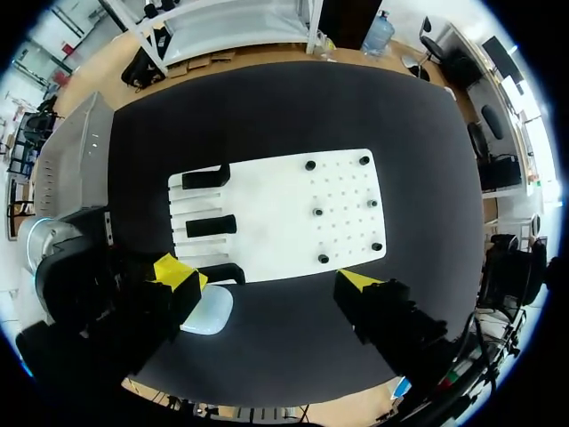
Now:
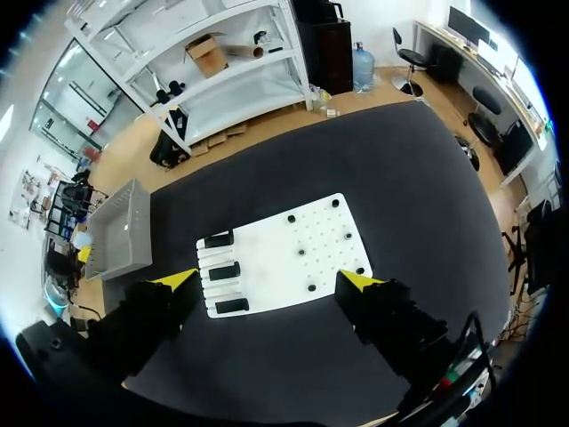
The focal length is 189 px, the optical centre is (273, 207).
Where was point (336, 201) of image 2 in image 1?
[366, 158]
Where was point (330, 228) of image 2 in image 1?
[353, 188]
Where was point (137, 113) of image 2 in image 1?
[117, 33]
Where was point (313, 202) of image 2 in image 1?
[338, 151]
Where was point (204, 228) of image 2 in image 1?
[183, 159]
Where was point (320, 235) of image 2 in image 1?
[341, 194]
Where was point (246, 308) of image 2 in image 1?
[238, 278]
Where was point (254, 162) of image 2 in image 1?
[265, 83]
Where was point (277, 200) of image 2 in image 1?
[292, 137]
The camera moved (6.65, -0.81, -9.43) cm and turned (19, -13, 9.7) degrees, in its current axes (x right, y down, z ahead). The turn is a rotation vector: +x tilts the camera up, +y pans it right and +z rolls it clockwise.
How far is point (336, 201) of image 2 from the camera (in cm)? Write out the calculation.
Match in image 1: (366, 158)
Lens distortion: too large to triangulate
Depth ≈ 30.6 cm
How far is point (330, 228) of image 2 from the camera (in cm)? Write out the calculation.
Match in image 1: (353, 188)
Lens distortion: too large to triangulate
Depth ≈ 30.3 cm
